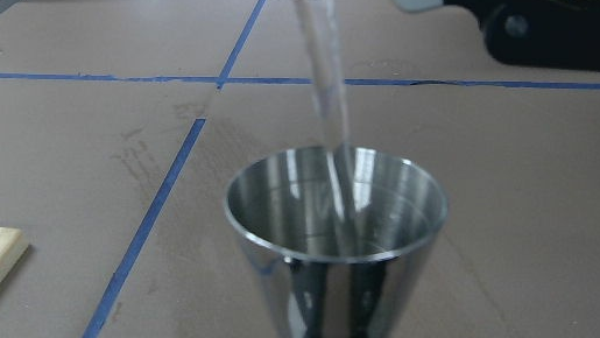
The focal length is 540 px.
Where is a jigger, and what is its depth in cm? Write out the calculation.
Position in the image: (337, 304)
Edge pixels: (246, 256), (425, 256)
Size in the image = 425 − 246 = 179 px
Actual size ≈ 6.4 cm
Depth = focal length × actual size ÷ size in the image = 540 × 6.4 ÷ 179 = 19.3 cm
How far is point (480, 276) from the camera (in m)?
0.359
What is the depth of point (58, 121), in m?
0.562
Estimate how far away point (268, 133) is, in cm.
51.2
